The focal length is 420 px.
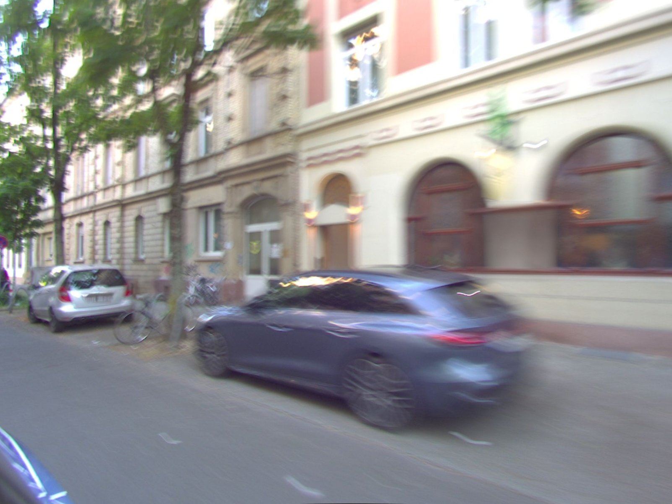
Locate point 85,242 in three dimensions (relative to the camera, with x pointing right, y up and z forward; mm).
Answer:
(-13333, 485, 23041)

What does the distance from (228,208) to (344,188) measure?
4.70m

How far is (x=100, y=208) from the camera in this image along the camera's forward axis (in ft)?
68.9

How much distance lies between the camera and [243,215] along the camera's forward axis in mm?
13427

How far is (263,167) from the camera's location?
12100mm

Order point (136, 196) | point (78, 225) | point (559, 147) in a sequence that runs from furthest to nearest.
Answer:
point (78, 225), point (136, 196), point (559, 147)

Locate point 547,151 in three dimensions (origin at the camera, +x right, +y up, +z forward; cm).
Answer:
(367, 170, 711)

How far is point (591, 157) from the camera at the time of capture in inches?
270

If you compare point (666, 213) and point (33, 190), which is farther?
point (33, 190)

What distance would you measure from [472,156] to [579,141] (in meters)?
1.86

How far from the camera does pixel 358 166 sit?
1010 cm

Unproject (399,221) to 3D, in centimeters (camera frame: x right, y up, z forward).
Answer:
(142, 65, 928)

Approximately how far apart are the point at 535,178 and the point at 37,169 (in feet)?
51.7

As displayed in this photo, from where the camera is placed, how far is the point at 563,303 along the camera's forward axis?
6814 millimetres

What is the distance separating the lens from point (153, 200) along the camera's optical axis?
17.6m

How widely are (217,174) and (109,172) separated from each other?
10833 millimetres

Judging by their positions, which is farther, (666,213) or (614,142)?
(614,142)

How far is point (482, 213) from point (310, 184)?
486 centimetres

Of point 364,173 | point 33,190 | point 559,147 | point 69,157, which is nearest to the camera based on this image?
point 559,147

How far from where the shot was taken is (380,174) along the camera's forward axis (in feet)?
31.4

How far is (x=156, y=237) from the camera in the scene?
1747 cm

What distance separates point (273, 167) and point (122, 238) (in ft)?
37.3

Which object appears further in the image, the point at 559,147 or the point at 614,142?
the point at 614,142
